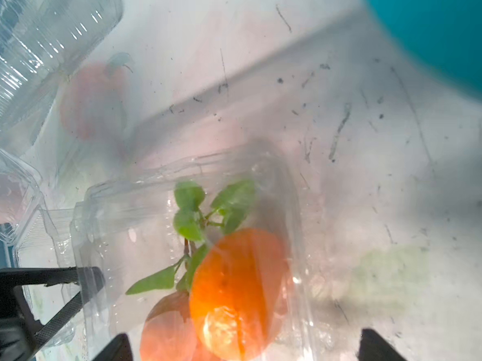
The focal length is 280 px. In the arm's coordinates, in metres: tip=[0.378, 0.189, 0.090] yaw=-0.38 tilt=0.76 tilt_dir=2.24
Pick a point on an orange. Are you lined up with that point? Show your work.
Orange: at (241, 285)
Where the gripper would land if lowered vertically: (329, 269)
Gap right in the picture: about -0.024 m
Gap up in the picture: about 0.001 m
Picture right, in the arm's axes = (cos(yaw), sin(yaw)) = (cos(-0.38), sin(-0.38)) = (0.929, -0.371)
Picture up, in the arm's axes = (-sin(yaw), cos(yaw)) = (0.371, 0.929)
Move = gap right * picture right + gap up * picture up = -0.024 * (0.929, -0.371) + 0.001 * (0.371, 0.929) = (-0.022, 0.010) m
Target = tip + move = (0.378, 0.189) + (-0.022, 0.010) = (0.356, 0.199) m
Distance to move = sqrt((-0.022)^2 + 0.010^2) = 0.024 m
Lined up (within 0.02 m)? 0.024 >= 0.02, so no
